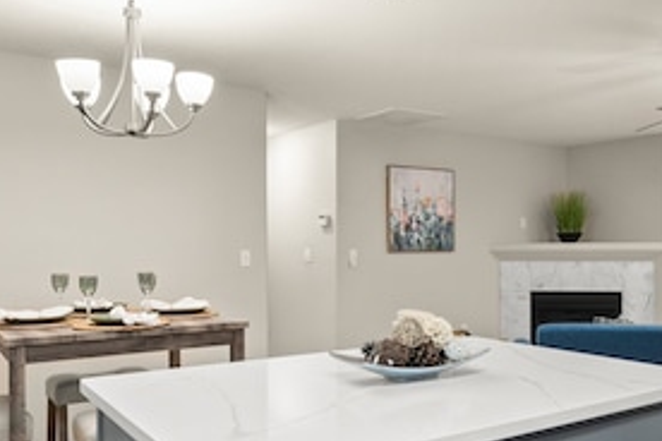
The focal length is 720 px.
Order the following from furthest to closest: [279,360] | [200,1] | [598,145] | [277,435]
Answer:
[598,145], [200,1], [279,360], [277,435]

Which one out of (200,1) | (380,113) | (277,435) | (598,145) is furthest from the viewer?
(598,145)

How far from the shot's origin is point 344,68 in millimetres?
4321

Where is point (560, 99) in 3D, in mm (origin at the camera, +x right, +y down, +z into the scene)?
(1665, -873, 5053)

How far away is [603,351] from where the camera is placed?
3904 mm

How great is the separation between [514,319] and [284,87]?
11.1ft

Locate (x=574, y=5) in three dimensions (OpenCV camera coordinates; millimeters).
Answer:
(1099, -962, 3139)

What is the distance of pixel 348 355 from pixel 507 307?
5158 mm

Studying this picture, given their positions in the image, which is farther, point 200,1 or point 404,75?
point 404,75

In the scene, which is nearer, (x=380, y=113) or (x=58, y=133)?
(x=58, y=133)

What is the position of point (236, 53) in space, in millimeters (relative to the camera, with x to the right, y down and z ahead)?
(-503, -917, 4048)

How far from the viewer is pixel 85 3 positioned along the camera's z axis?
10.8 ft

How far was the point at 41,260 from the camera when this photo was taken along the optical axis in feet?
13.7

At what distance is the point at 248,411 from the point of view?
58.9 inches

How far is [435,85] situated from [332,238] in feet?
6.03

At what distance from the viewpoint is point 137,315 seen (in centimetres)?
301

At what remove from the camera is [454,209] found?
259 inches

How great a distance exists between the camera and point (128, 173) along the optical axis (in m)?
4.44

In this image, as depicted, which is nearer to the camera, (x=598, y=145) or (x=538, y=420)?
(x=538, y=420)

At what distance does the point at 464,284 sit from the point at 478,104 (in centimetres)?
198

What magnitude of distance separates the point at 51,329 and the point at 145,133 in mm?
856

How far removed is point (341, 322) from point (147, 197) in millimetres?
2156

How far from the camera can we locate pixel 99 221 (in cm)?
434
